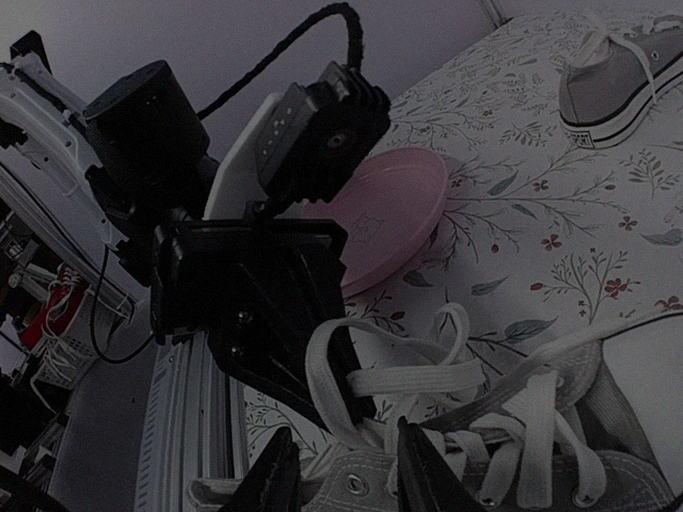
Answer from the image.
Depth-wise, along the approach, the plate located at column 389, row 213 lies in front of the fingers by 11 in.
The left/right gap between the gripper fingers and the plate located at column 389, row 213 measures 2 in right.
